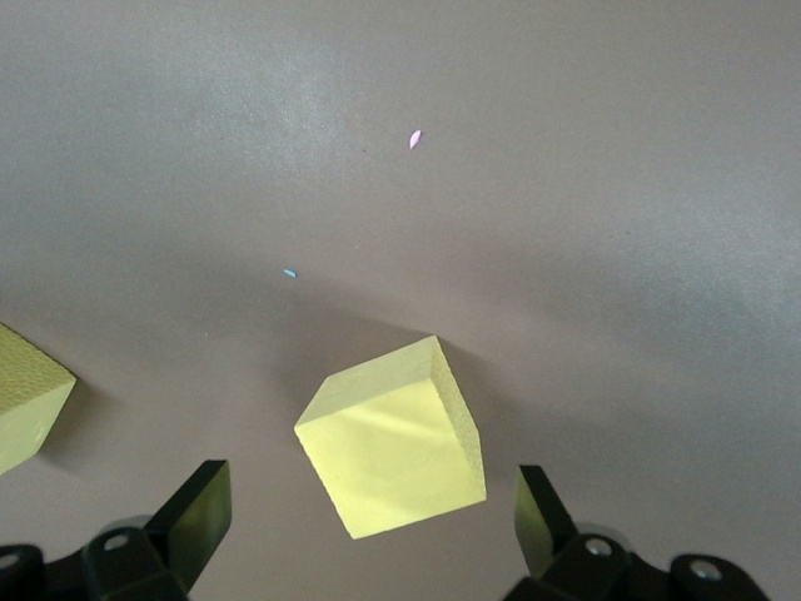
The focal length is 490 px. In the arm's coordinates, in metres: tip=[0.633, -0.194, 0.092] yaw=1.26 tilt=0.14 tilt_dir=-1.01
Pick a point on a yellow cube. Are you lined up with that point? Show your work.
Yellow cube: at (392, 435)
Spot straight below the gripper: (388, 436)
Gap right in the image ≈ 0.002 m
Gap up in the image ≈ 0.002 m
Image right, in the arm's axes = (cos(yaw), sin(yaw)) = (cos(1.26), sin(1.26)) = (0.306, 0.952)
Image up, in the arm's axes = (-sin(yaw), cos(yaw)) = (-0.952, 0.306)
Move = gap right * image right + gap up * image up = 0.002 * (0.306, 0.952) + 0.002 * (-0.952, 0.306) = (-0.001, 0.003) m
Goal = tip + move = (0.633, -0.194) + (-0.001, 0.003) = (0.632, -0.191) m
Length of the move = sqrt((-0.001)^2 + 0.003^2) = 0.003 m
Lined up (within 0.02 m)? 0.003 < 0.02, so yes
